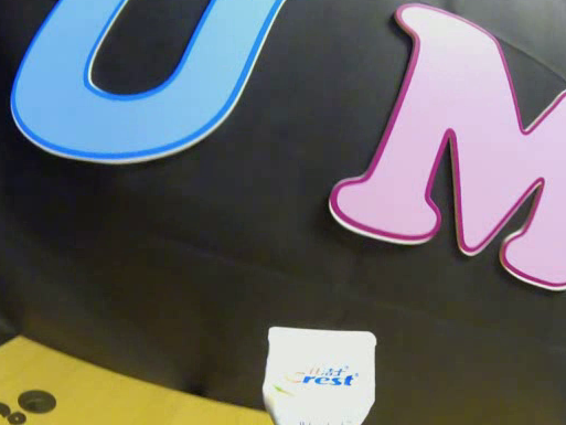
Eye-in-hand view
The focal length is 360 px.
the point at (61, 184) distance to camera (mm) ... 346
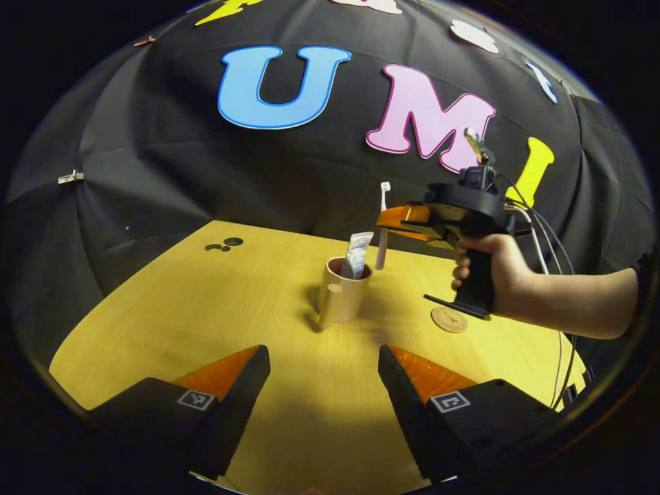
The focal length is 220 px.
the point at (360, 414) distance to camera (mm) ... 189
